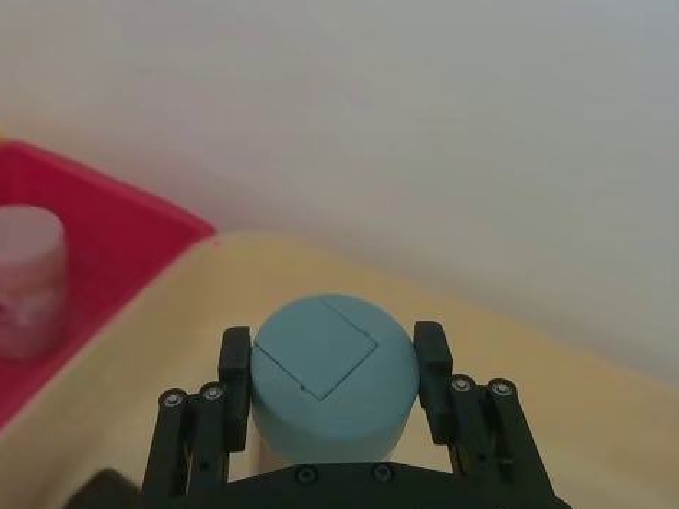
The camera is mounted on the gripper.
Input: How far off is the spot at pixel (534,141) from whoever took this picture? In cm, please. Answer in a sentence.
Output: In camera coordinates, the spot at pixel (534,141) has a depth of 33.3 centimetres.
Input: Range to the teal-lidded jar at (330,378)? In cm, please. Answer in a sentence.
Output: The camera sees the teal-lidded jar at (330,378) at a depth of 15.9 centimetres.
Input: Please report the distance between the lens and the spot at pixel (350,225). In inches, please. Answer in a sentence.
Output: The spot at pixel (350,225) has a depth from the camera of 16.3 inches.
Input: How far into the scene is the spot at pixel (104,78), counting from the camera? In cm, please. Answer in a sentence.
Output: The spot at pixel (104,78) lies at roughly 42.7 centimetres from the camera.
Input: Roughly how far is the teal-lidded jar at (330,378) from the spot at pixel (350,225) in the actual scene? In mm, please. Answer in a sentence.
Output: The segment joining the teal-lidded jar at (330,378) and the spot at pixel (350,225) has a length of 262 millimetres.
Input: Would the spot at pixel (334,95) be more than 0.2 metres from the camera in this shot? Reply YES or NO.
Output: YES
